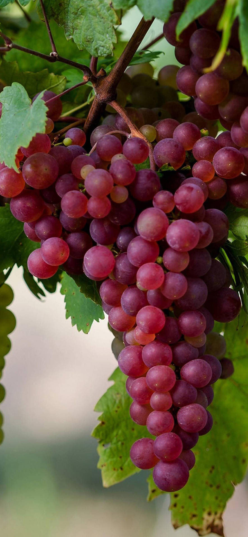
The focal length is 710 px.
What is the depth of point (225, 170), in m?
0.288
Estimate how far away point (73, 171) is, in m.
0.289
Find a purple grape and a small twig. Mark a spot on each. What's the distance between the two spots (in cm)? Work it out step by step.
Purple grape: pixel (171, 475), depth ≈ 27.9 cm
Small twig: pixel (133, 130), depth ≈ 29.9 cm
Gap in the image plane ≈ 14.1 cm
Depth gap = 29.9 − 27.9 = 2.0 cm
Distance = √(gap in the image plane² + depth gap²) = √(14.1² + 2.0²) = 14.2 cm
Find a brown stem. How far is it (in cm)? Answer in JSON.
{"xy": [114, 77], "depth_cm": 31.2}
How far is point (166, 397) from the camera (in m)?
0.283
